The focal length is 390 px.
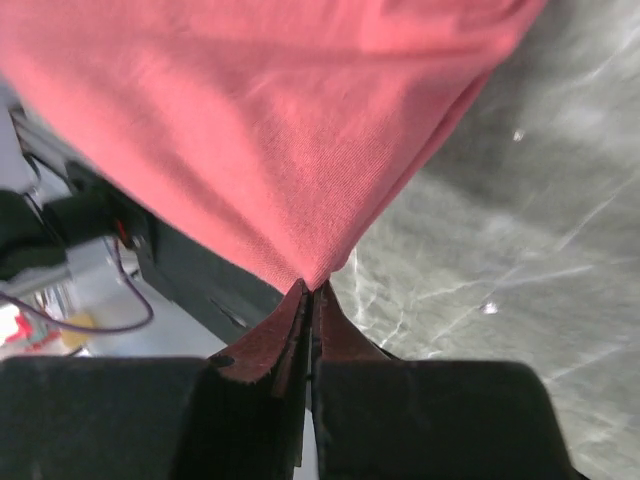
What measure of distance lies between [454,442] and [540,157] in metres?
0.166

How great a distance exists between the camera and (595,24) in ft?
0.453

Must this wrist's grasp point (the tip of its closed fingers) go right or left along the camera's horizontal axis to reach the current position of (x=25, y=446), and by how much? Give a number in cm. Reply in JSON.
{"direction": "left", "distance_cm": 1.8}

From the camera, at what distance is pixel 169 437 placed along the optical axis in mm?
30

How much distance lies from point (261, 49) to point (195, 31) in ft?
0.148

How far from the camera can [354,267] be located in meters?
0.260

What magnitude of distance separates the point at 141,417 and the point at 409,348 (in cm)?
24.4

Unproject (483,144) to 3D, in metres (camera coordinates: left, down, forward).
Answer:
(-0.071, -0.043, 0.178)

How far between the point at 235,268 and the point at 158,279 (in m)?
0.174

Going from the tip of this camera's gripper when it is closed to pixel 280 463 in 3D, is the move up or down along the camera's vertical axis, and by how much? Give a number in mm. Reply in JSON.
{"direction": "down", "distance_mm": 22}

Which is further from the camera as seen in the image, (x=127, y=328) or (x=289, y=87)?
(x=127, y=328)

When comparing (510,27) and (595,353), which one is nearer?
(510,27)

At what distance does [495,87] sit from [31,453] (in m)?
0.184

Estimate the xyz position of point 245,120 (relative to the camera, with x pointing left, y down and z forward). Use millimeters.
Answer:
(36, -51, 169)

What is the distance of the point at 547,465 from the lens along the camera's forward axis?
28 mm

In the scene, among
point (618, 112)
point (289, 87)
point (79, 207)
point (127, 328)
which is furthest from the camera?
point (127, 328)

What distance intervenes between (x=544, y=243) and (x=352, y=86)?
0.364ft

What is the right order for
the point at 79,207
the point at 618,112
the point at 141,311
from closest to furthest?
the point at 618,112, the point at 79,207, the point at 141,311

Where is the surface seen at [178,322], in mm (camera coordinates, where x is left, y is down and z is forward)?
(189, 107, 494)

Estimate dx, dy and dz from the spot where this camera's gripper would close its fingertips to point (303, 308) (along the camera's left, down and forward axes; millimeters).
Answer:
(2, 1, -39)

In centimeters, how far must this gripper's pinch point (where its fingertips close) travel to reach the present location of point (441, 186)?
9.2

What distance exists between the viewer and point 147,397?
0.104 ft

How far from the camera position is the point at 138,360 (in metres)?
0.034

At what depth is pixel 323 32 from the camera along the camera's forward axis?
0.182 metres

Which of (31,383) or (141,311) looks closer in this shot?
(31,383)

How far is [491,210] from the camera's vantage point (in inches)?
7.39

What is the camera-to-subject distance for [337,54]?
0.586 ft
